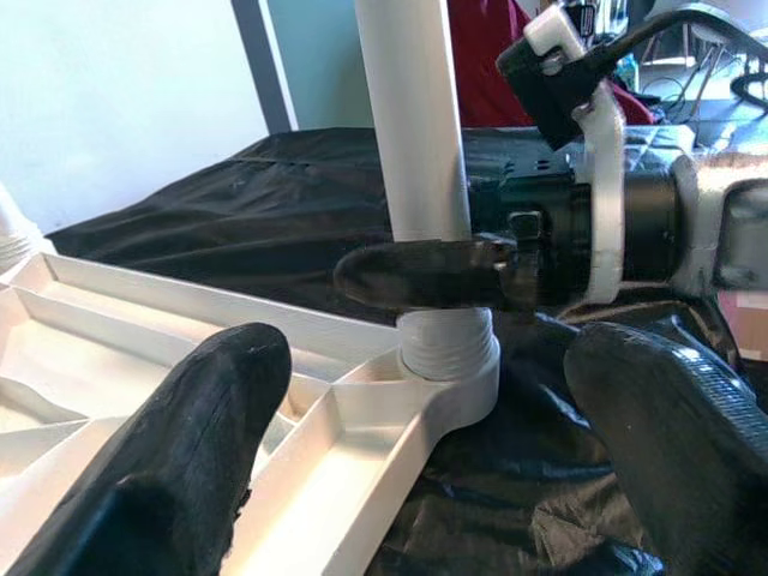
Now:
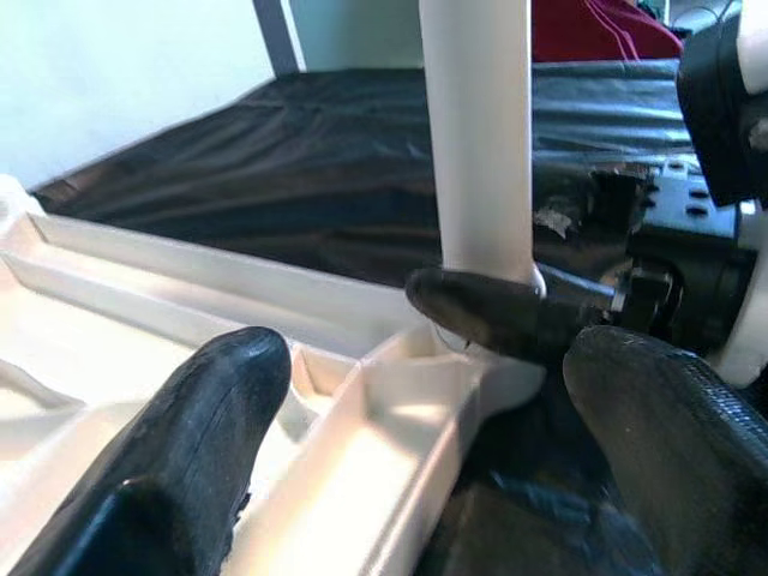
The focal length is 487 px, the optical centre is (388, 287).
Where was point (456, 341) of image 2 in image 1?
[413, 365]
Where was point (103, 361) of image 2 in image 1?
[102, 387]
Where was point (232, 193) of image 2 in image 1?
[227, 239]
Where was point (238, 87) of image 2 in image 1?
[238, 142]
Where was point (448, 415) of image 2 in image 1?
[404, 430]
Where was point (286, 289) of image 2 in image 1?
[270, 323]
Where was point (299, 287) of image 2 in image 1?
[282, 321]
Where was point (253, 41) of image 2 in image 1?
[255, 101]
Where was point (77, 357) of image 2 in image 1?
[78, 383]
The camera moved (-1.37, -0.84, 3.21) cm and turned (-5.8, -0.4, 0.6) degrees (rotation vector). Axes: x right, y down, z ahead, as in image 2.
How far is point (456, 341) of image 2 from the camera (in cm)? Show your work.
In image 1: (413, 365)
Lens distortion: small
Corrected for the turn = (413, 365) rotated by (5.8, 0.4, -0.6) degrees = (417, 315)
Shift in x = 417 − 456 = -39 px
Pixels from centre = 417 − 388 = 29 px
Depth = (focal length × move right − pixels from centre × move ahead) ÷ shift = (487 × (-1.37) − 29 × 3.21) ÷ (-39) = (-667.19 − 93.09) ÷ (-39) = -760.28 ÷ (-39) = 19.5 cm
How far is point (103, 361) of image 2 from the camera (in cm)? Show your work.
In image 1: (102, 387)
Lens distortion: small
Corrected for the turn = (102, 387) rotated by (5.8, 0.4, -0.6) degrees = (112, 339)
Shift in y = 339 − 361 = -22 px
Pixels from centre = 339 − 287 = 52 px
Depth = (focal length × move down − pixels from centre × move ahead) ÷ shift = (487 × (-0.84) − 52 × 3.21) ÷ (-22) = (-409.08 − 166.92) ÷ (-22) = -576 ÷ (-22) = 26.2 cm
